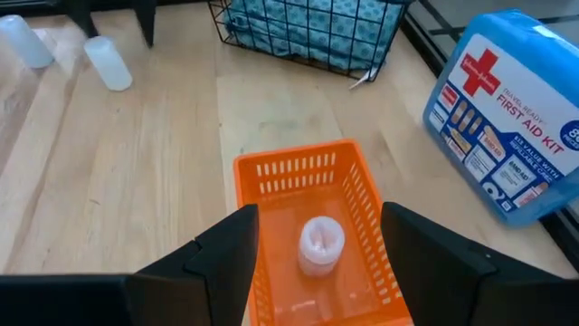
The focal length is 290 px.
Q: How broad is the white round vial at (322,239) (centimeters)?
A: 3 centimeters.
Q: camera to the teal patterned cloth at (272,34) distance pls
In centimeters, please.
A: 40 centimeters.
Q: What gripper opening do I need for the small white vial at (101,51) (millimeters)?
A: 32 millimeters.
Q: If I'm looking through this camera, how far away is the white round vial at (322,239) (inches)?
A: 9 inches.
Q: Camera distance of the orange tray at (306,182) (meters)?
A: 0.29 meters.
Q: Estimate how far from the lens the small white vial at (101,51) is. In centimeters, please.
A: 35 centimeters.
